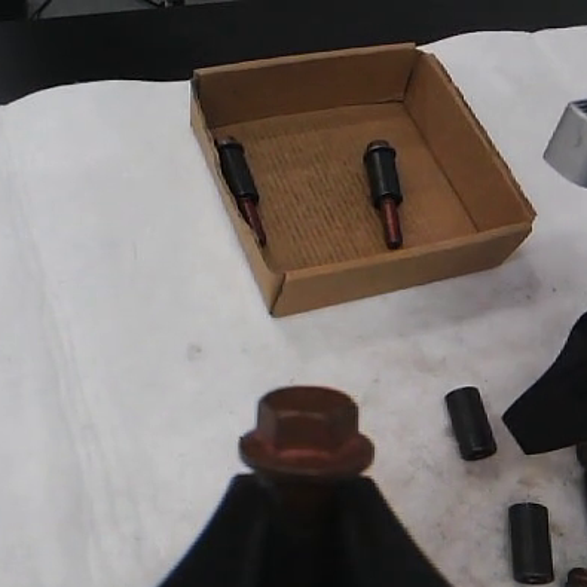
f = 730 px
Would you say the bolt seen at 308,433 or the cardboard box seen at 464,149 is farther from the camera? The cardboard box is more distant.
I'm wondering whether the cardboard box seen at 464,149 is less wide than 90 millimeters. no
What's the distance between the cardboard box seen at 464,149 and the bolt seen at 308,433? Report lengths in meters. They're about 0.385 meters apart.
